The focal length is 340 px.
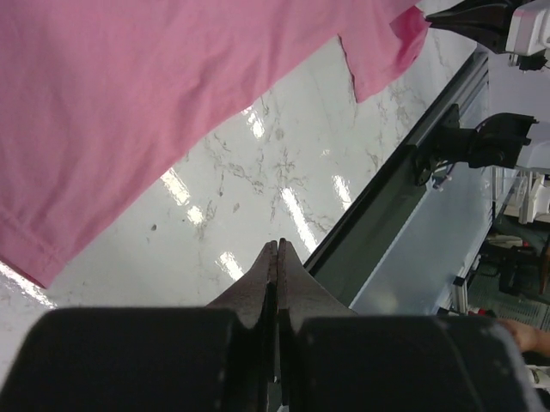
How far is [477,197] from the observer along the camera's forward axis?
37.07 inches

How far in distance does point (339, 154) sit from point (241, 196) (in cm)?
17.0

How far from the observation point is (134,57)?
24.5cm

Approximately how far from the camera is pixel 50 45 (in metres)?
0.209

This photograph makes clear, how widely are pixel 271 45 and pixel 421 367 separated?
0.346 metres

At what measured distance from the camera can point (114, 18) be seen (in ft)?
0.758

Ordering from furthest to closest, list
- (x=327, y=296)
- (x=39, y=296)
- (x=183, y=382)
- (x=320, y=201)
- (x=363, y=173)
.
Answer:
(x=363, y=173), (x=320, y=201), (x=39, y=296), (x=327, y=296), (x=183, y=382)

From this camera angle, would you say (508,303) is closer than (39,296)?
No

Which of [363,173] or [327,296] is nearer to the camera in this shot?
[327,296]

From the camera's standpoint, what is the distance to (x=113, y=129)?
0.245 metres

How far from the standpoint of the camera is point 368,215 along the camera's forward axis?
52.8cm

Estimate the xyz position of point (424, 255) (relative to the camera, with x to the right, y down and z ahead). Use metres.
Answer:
(0.313, 0.104, 0.729)

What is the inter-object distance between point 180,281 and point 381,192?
35.6 cm

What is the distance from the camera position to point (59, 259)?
0.777 feet

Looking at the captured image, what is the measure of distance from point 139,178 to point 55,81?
83 mm

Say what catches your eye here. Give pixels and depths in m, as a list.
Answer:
- pink shirt (129, 104): 0.249 m

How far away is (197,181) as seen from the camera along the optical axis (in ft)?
1.000

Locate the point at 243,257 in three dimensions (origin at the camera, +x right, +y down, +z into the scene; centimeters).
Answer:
(-3.9, 5.4, 36.4)
